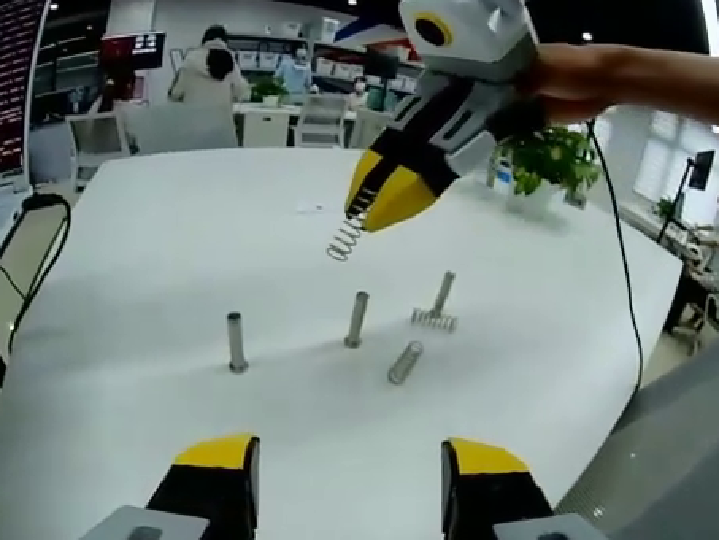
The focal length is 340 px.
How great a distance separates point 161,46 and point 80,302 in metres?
3.248

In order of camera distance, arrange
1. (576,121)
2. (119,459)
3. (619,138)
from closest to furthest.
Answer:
1. (119,459)
2. (576,121)
3. (619,138)

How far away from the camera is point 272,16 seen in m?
4.414

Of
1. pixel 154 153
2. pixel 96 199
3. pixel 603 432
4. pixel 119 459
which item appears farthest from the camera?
pixel 154 153

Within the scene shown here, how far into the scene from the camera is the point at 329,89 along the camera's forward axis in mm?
5205

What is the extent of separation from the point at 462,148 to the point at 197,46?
6.152 meters

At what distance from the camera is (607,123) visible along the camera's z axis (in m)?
4.030

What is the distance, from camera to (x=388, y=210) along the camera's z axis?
19.8cm

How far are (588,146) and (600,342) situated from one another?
0.617 m

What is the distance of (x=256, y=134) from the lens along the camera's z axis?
2706 millimetres

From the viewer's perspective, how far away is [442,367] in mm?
315

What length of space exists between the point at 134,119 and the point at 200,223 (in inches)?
31.86

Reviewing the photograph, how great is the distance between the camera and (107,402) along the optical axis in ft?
0.660

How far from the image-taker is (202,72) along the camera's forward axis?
1911 mm

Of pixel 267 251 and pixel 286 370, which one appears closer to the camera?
pixel 286 370

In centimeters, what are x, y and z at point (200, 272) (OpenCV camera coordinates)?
(-19.8, 0.1, 38.6)

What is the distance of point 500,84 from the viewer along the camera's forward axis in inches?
6.68

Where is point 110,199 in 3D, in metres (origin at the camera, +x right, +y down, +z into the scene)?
(-0.520, -0.156, 0.550)

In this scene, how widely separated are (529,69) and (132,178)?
848 mm

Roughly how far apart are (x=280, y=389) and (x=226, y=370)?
5.2 cm

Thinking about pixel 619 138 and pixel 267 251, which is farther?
pixel 619 138

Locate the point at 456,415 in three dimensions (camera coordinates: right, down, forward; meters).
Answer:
(0.085, 0.126, 0.265)
